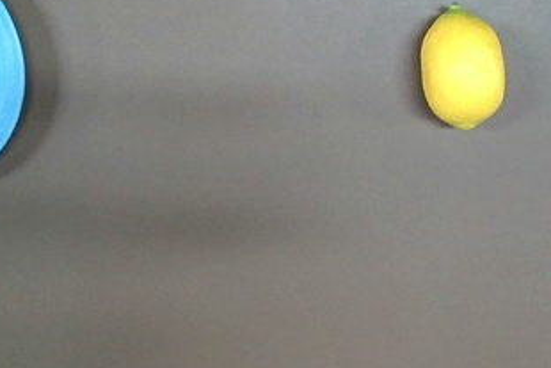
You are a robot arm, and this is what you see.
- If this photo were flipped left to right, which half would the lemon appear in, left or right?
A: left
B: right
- A
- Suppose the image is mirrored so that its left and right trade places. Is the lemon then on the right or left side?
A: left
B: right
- A
